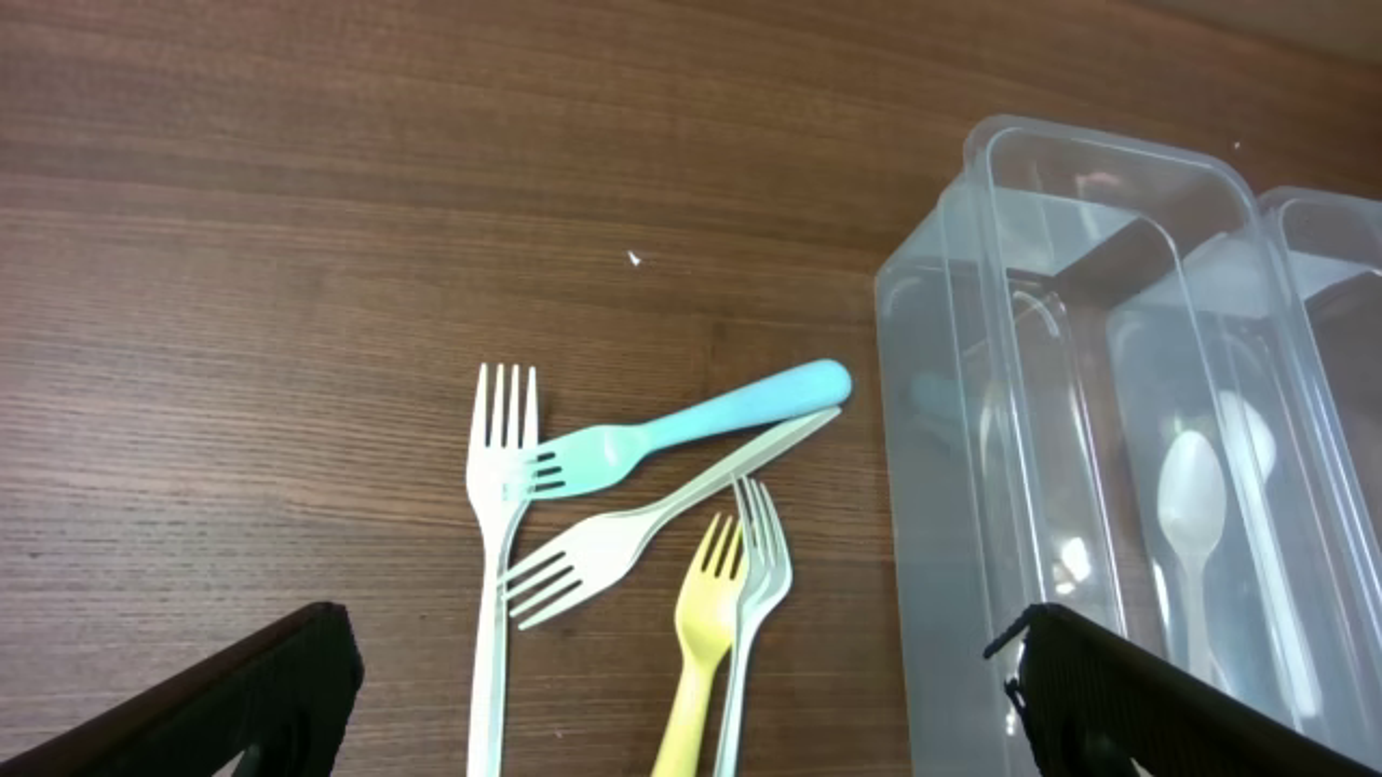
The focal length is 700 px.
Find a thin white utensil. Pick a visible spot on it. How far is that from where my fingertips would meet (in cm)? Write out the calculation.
Where the fingertips would meet: pixel (681, 638), depth ~ 9.5 cm
Thin white utensil: pixel (577, 564), depth ~ 26.9 cm
Forward = object depth - fingertip depth = 26.9 - 9.5 = 17.4 cm
Right of the fingertips ~ -4.1 cm
Down from the fingertips ~ 3.3 cm
Total distance = sqrt(forward**2 + right**2 + down**2) = sqrt(17.4**2 + (-4.1)**2 + 3.3**2) = 18.2 cm
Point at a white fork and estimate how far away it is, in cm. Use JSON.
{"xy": [491, 460], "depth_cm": 27.4}
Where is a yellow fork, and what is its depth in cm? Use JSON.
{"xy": [713, 583], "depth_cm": 27.8}
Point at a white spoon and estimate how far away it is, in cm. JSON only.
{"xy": [1193, 503], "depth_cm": 31.4}
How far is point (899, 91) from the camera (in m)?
0.394
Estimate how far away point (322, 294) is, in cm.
28.4
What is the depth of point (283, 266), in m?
0.284
